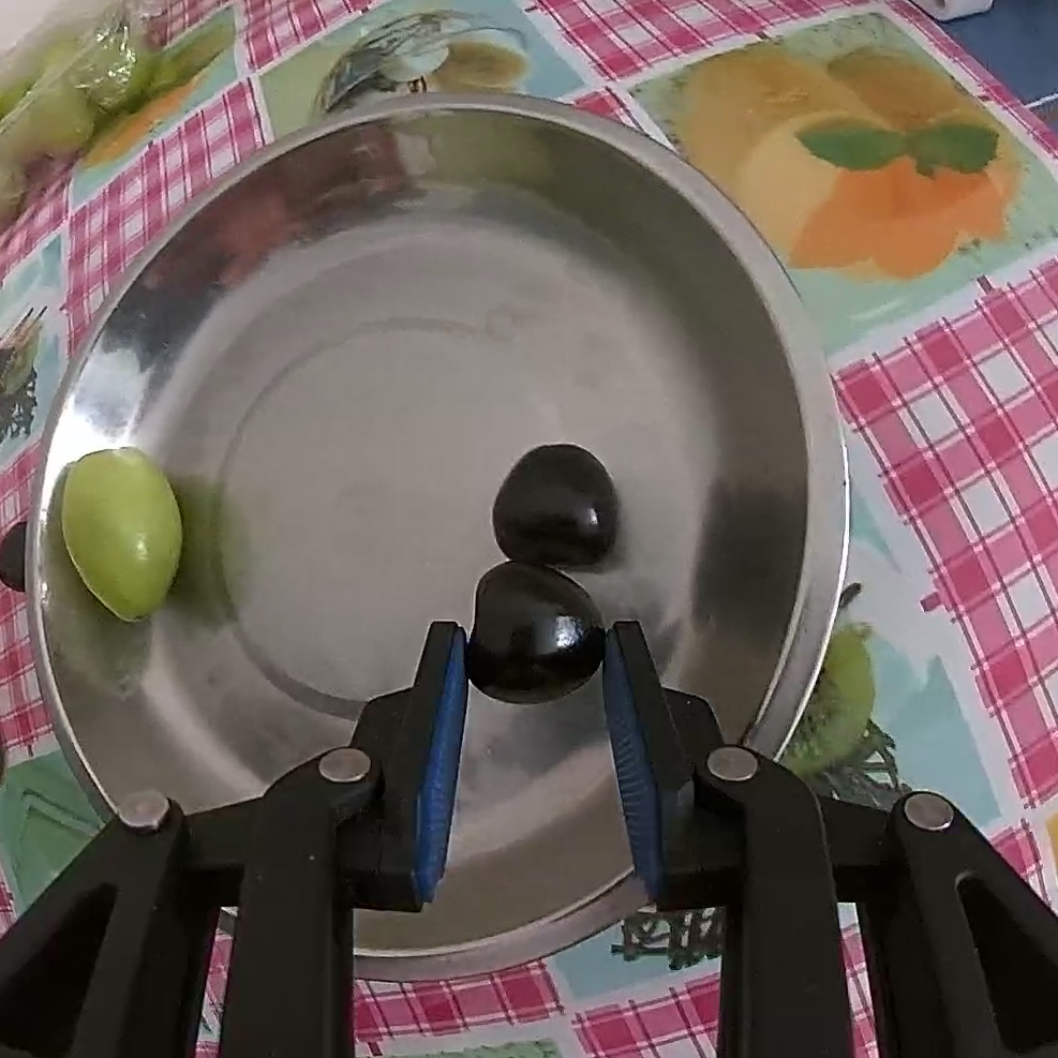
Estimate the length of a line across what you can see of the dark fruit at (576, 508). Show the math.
True size ≈ 2.8 cm
Endpoints: (497, 494), (621, 517)
Size in the image = √((621 − 497)² + (517 − 494)²) = 126 px
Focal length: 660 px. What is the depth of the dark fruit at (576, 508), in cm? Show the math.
Depth = focal length × true size / size in the image = 660 × 2.8 / 126 = 14.7 cm
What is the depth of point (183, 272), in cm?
19.2
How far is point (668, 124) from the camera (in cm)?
18.4
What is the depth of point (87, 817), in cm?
17.5
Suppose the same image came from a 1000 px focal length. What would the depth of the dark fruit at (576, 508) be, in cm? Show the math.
Depth = focal length × true size / size in the image = 1000 × 2.8 / 126 = 22.2 cm
